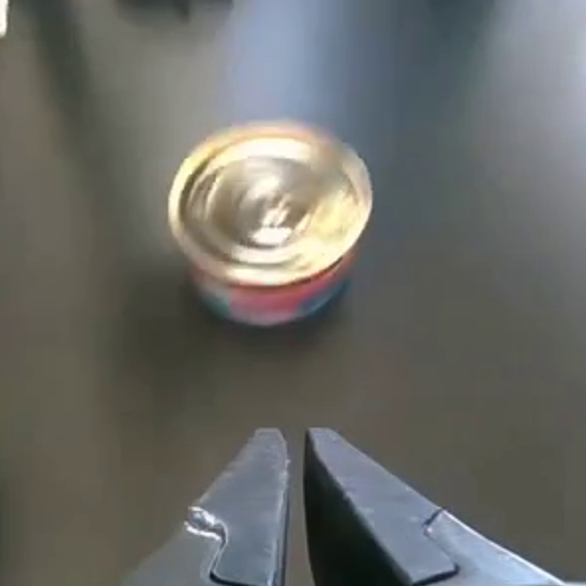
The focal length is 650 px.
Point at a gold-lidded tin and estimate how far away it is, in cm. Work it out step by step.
Location: (272, 185)
Edges: (270, 123), (270, 323)
Span in the image = 323 - 123 = 200 px
Actual span: about 8.9 cm
Depth = focal length * actual span / span in the image = 650 * 8.9 / 200 = 28.9 cm
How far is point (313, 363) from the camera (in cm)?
29.4
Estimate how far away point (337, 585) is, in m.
0.08
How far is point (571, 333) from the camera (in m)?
0.30
